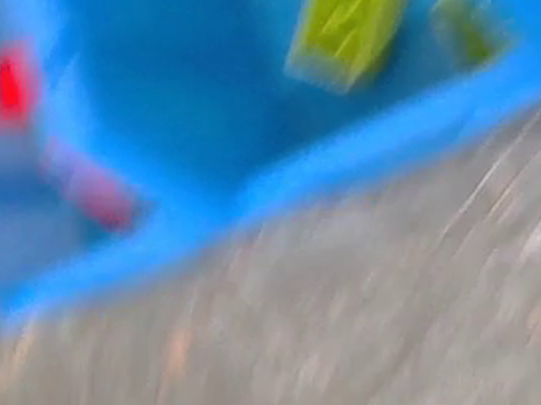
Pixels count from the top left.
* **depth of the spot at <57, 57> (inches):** 10.9
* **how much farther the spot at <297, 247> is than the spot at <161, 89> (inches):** 2.4
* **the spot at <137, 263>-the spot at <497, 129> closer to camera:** spot at <497, 129>
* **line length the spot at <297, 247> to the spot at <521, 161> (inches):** 4.5
